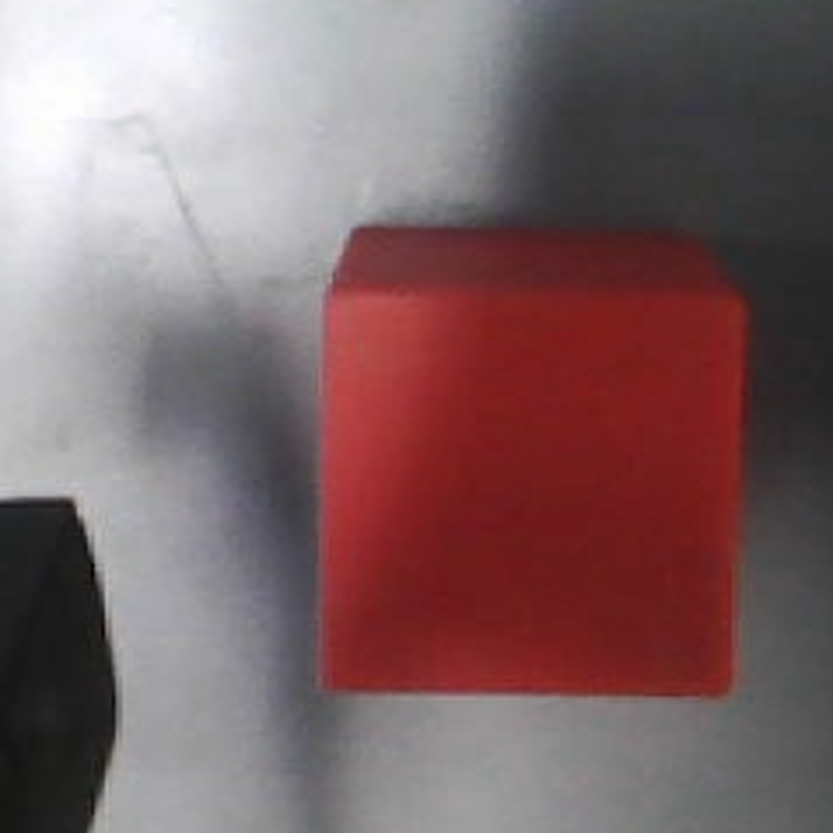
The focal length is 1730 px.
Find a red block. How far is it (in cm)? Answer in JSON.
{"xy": [533, 393], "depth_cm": 13.8}
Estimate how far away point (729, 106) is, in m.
0.169
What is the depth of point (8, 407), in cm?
17.3
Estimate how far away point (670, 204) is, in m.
0.171
